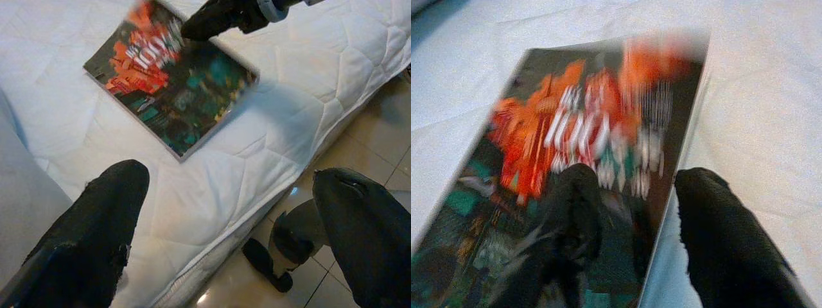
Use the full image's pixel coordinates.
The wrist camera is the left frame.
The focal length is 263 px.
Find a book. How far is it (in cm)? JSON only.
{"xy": [171, 96], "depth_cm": 35.1}
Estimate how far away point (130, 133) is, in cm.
34.0
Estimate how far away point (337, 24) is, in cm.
52.8
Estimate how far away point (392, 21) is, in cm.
59.7
